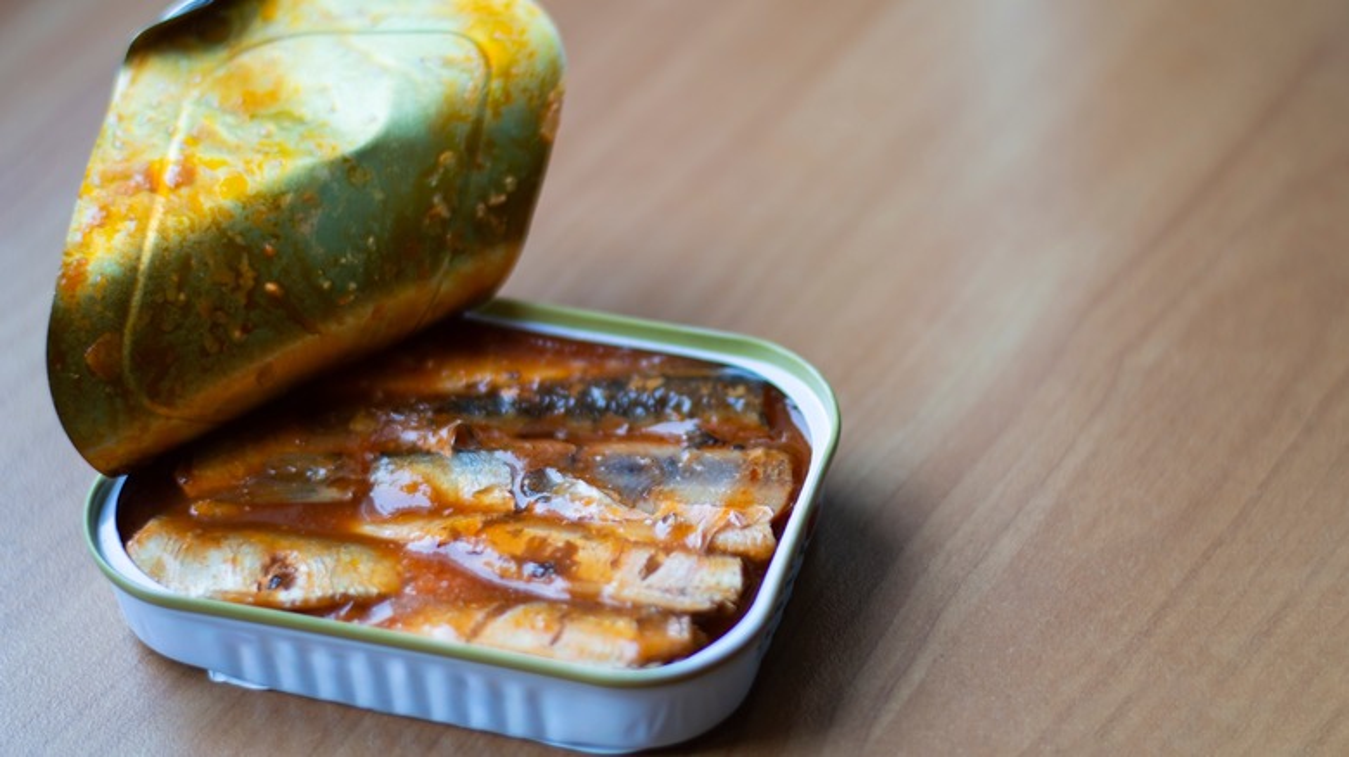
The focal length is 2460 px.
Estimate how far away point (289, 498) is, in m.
0.375
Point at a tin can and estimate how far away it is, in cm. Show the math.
Position in the image: (485, 669)
Edges: (163, 654), (811, 529)
Size in the image = sqrt((811 - 163)^2 + (654 - 529)^2) = 660 px
Actual size: about 9.4 cm
Depth = focal length * actual size / size in the image = 2460 * 9.4 / 660 = 35.0 cm
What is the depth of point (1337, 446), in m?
0.402
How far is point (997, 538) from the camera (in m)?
0.390
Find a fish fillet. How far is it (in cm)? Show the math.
Position in the image: (569, 560)
Edges: (358, 526), (742, 588)
Size in the image = sqrt((742 - 358)^2 + (588 - 526)^2) = 389 px
Actual size: about 5.7 cm
Depth = focal length * actual size / size in the image = 2460 * 5.7 / 389 = 36.0 cm
